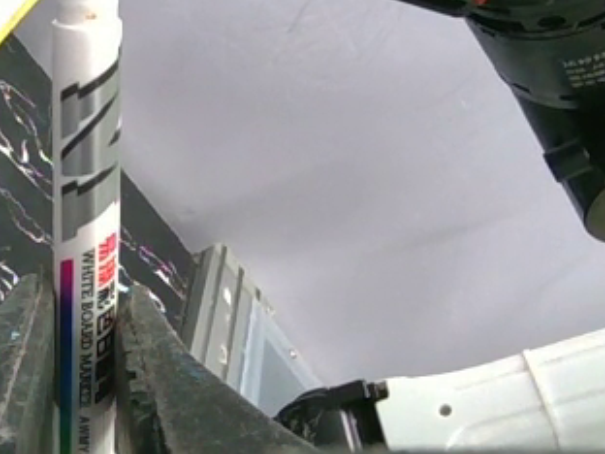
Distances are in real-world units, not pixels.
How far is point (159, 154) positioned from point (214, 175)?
53 millimetres

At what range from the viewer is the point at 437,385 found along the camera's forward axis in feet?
1.715

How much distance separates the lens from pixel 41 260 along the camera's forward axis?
0.536 metres

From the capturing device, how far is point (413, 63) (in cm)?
70.6

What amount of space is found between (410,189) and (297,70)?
146mm

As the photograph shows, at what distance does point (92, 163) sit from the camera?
11.6 centimetres

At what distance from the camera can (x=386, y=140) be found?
741 millimetres

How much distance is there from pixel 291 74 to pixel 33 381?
0.630 m

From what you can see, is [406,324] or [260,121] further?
[406,324]

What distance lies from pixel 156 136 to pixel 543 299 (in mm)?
378

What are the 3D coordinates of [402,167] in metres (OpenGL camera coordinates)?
(0.081, 0.051, -0.755)

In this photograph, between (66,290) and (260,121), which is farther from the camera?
(260,121)

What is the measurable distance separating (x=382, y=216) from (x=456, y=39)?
16.7 cm

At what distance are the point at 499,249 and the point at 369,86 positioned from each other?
0.194m

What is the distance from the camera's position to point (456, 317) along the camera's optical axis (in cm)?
83.8

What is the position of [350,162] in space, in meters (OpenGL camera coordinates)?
(0.037, 0.056, -0.751)

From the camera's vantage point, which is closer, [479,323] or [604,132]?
[604,132]

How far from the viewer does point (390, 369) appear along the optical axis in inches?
34.36

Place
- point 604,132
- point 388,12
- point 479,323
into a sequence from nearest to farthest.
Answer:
point 604,132, point 388,12, point 479,323

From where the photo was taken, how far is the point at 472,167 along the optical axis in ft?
2.478

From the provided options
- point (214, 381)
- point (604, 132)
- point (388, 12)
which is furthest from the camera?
point (388, 12)

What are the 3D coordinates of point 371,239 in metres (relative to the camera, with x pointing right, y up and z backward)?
(0.058, -0.011, -0.793)

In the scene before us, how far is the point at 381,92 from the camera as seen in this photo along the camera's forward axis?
719mm
